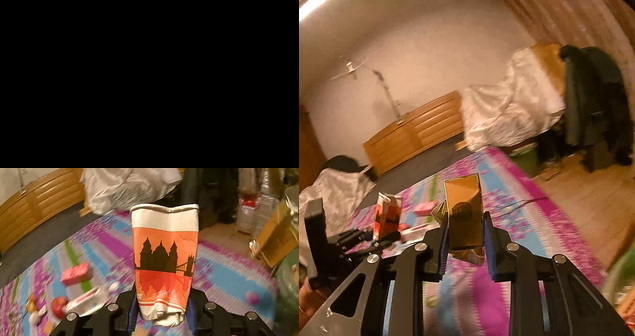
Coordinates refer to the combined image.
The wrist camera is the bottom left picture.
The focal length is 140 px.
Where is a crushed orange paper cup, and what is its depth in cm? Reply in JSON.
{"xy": [165, 265], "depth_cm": 9.6}
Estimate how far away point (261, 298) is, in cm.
28.2
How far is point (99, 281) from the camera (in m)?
0.428
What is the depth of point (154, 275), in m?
0.095
